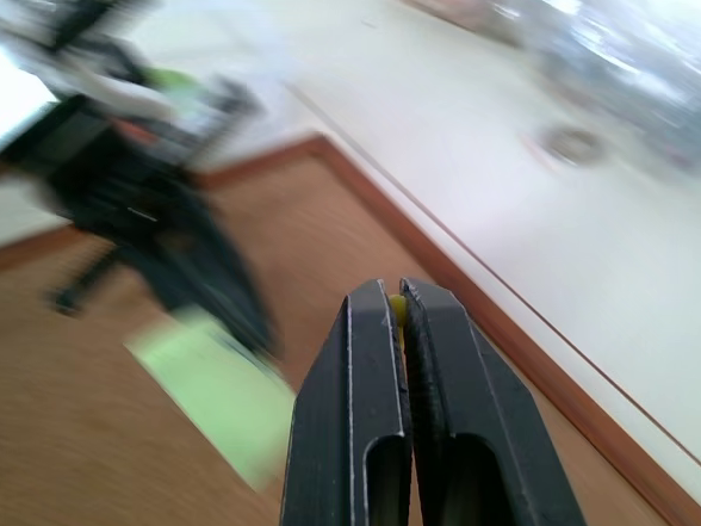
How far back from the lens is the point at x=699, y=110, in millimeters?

368

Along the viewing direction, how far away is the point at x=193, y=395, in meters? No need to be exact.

0.14

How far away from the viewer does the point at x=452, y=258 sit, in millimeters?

294

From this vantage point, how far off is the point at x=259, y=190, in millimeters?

323

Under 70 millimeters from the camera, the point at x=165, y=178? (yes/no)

no

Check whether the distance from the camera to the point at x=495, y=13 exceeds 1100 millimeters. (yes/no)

no

